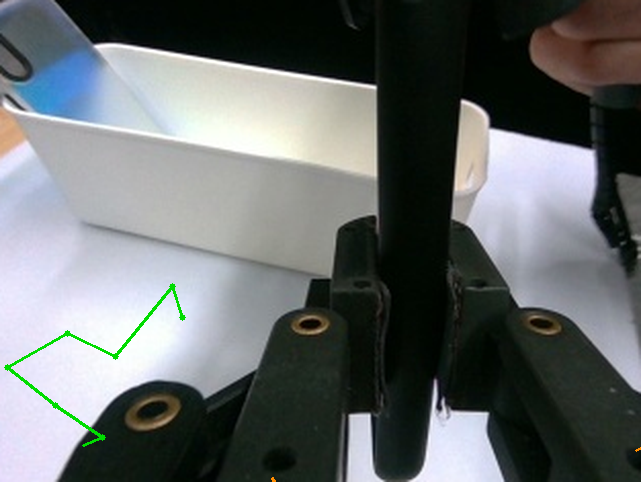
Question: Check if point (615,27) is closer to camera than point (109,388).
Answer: Yes

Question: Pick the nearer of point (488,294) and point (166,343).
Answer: Point (488,294)

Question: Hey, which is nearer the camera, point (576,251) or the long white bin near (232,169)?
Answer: The long white bin near (232,169)

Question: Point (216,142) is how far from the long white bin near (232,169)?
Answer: About 11.3 cm

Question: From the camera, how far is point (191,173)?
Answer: About 25.9 cm

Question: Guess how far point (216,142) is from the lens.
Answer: About 34.9 cm

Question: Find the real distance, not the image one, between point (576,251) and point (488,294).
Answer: About 29.3 cm

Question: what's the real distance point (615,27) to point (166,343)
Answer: About 26.7 cm

